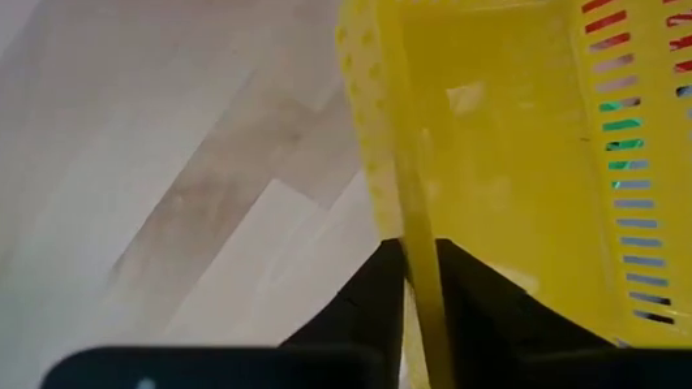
closer to camera (the surface at (609, 90) vs the surface at (41, 245)) - the surface at (609, 90)
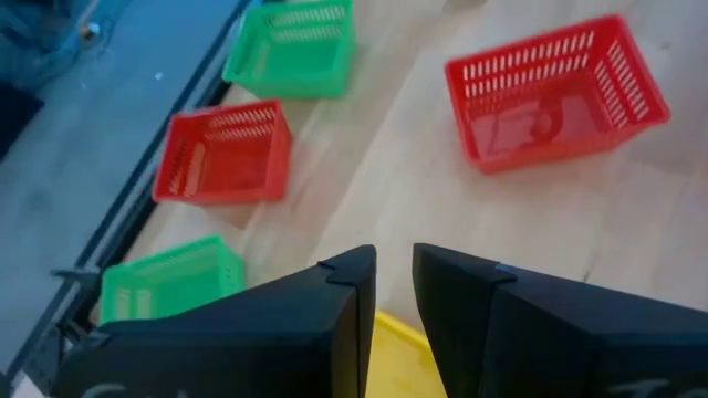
closer to camera (the surface at (110, 184) vs the surface at (235, 124)) - the surface at (235, 124)
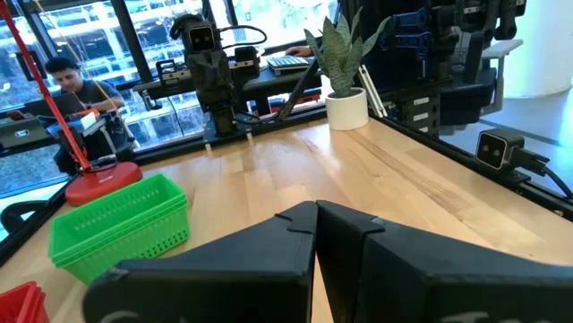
closer to camera (the surface at (137, 26) vs the surface at (345, 198)) - the surface at (345, 198)
